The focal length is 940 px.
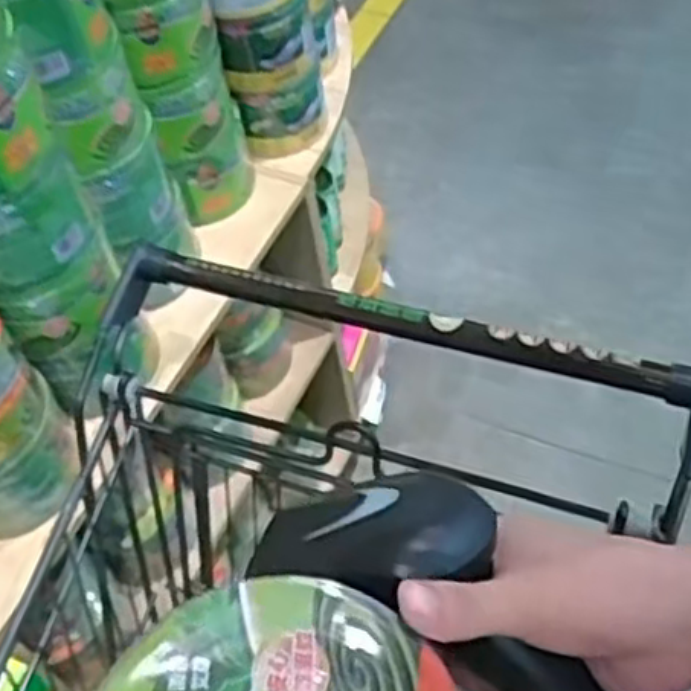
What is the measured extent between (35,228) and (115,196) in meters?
0.16

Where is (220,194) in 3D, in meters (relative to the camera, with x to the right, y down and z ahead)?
(-0.152, -0.187, 1.152)

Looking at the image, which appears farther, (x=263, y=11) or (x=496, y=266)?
(x=496, y=266)

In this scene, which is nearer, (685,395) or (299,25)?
(685,395)

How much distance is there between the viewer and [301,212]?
49.66 inches

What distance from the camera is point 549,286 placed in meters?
2.09

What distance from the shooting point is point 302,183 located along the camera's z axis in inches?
48.72

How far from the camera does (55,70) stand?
811mm

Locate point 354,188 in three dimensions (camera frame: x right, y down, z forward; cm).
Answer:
(1.8, -28.9, 170.3)

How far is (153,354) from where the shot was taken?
1.08 metres

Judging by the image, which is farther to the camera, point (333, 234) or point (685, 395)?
point (333, 234)

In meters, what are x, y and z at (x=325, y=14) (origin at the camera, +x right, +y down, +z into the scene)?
(-0.028, -0.476, 1.318)

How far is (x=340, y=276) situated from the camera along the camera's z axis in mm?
1560

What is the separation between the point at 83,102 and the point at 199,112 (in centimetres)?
20.6

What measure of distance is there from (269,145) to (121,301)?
0.46 meters

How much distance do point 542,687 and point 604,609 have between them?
0.06 metres

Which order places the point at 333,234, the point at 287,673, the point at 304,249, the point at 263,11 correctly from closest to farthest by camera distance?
the point at 287,673
the point at 263,11
the point at 304,249
the point at 333,234

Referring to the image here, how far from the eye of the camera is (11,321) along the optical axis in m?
0.86

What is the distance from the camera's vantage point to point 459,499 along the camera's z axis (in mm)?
406

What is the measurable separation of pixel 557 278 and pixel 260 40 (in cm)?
114.8

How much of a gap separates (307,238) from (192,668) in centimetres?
98.5

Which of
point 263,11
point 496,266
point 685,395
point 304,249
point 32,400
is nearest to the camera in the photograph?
point 685,395

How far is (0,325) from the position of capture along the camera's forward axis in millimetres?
826
